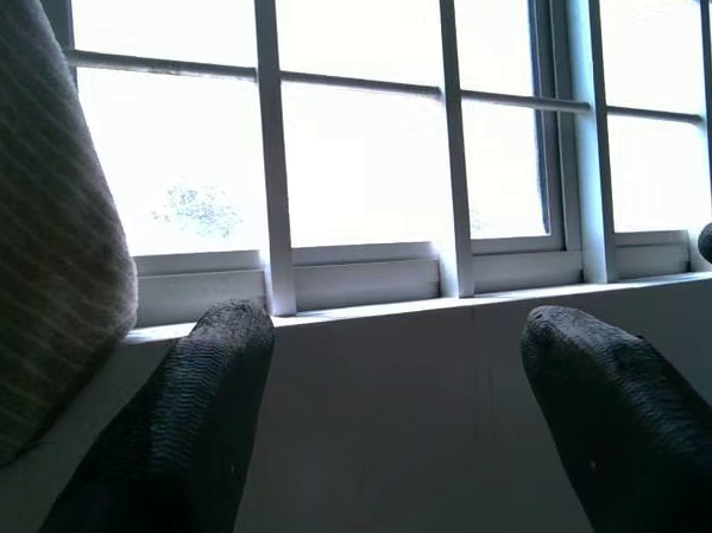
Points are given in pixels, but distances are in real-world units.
> What's the spatial distance between the spot at (216,416) and the spot at (114,48)?
39.2 cm
> Camera-to-spot at (578,29) range?
54.7 cm
> Out of the spot at (580,391) and the spot at (74,496), which one is the farther away?
The spot at (580,391)
